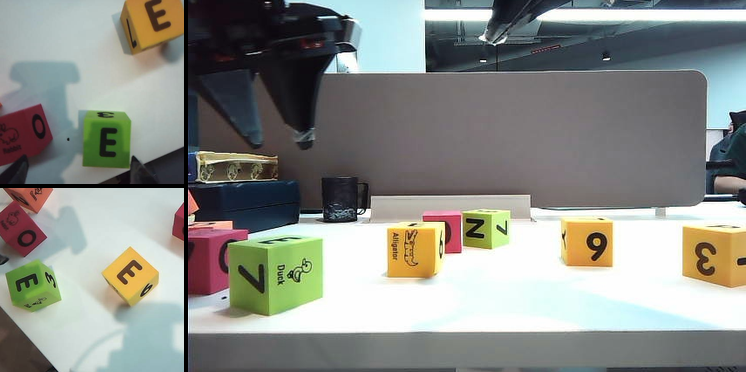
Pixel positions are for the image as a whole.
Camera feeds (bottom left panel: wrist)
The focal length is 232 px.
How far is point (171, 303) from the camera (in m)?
0.310
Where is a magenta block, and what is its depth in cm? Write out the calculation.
Pixel: (18, 229)
Endpoints: (4, 241), (30, 218)
Size in the image = √((30 − 4)² + (241 − 218)²) = 35 px
Actual size ≈ 5.0 cm
Distance = focal length × actual size ÷ size in the image = 232 × 5.0 ÷ 35 = 33.1 cm
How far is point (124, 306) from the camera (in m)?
0.324
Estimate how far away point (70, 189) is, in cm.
39.7
